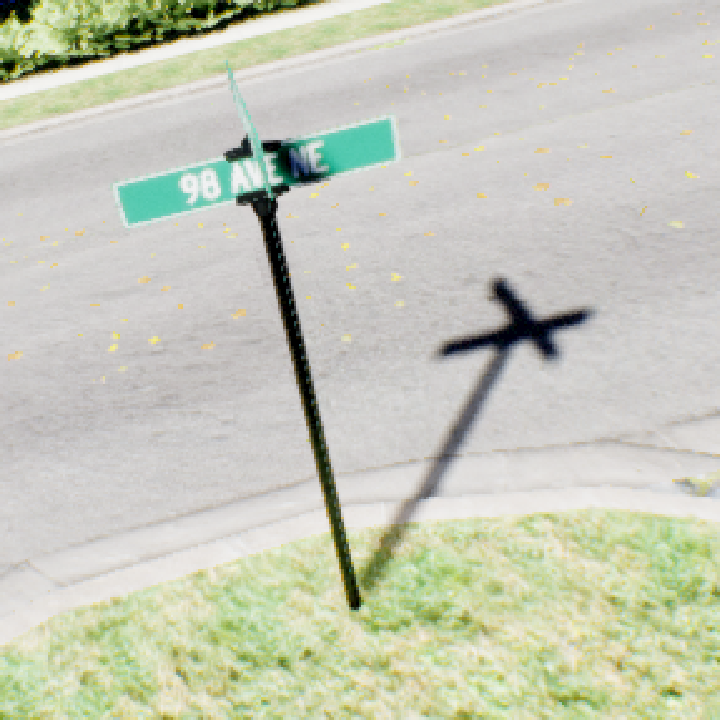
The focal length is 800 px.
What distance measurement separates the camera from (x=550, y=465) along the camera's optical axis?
467 centimetres

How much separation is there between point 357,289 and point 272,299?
2.23 feet

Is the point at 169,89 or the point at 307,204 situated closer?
the point at 307,204

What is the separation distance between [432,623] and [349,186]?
489cm

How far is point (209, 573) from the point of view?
4210 millimetres

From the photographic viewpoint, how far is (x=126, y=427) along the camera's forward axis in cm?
534

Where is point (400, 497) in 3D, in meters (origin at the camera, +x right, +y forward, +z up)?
(0.17, 4.60, -0.70)

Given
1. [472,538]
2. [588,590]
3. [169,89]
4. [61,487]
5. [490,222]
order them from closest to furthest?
[588,590], [472,538], [61,487], [490,222], [169,89]

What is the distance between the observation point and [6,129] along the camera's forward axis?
36.6 ft

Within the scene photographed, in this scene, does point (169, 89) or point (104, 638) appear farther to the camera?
point (169, 89)

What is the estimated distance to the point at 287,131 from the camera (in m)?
9.40

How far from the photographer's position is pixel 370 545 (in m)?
4.26

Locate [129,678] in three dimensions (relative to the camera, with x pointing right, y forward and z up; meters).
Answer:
(-1.07, 3.79, -1.42)

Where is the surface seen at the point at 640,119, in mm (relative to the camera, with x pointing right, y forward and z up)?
(2645, 8093, 2368)

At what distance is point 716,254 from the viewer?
6060 mm

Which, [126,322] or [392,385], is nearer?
[392,385]

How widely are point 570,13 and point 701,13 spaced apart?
170cm

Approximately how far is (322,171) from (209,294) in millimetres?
4010

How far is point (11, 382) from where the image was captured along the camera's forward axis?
19.3ft

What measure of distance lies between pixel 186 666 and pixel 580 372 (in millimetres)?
2849

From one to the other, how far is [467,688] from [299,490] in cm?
147

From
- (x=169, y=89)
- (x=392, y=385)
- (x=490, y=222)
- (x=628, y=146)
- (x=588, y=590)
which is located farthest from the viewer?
(x=169, y=89)

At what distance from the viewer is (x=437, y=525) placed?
4.32 metres
